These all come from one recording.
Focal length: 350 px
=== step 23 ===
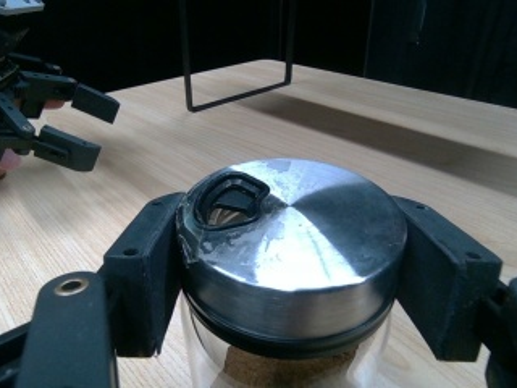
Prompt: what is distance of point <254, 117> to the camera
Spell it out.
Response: Forty-three centimetres.

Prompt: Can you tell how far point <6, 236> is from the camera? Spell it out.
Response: Twenty-three centimetres.

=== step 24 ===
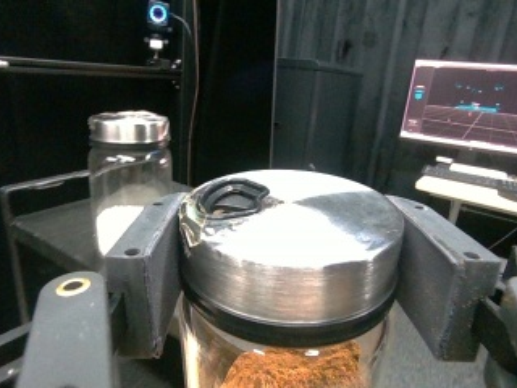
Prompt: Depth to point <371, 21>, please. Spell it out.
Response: Two hundred thirty-one centimetres.

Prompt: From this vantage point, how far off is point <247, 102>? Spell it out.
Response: One hundred twenty-eight centimetres.

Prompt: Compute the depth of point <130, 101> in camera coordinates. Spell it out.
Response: One hundred twenty-four centimetres.

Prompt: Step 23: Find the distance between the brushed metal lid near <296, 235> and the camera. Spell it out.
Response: Eight centimetres.

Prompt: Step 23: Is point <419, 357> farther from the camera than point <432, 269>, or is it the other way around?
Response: Point <419, 357>.

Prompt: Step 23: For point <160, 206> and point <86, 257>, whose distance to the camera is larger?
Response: Point <86, 257>.

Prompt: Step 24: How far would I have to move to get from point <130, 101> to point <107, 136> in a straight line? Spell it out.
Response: One hundred twelve centimetres.

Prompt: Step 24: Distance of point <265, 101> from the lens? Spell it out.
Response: One hundred twenty-four centimetres.

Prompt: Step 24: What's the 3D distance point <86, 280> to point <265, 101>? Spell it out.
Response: One hundred twenty-two centimetres.

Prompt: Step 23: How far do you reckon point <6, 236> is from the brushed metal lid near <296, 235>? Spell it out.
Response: Twenty-four centimetres.

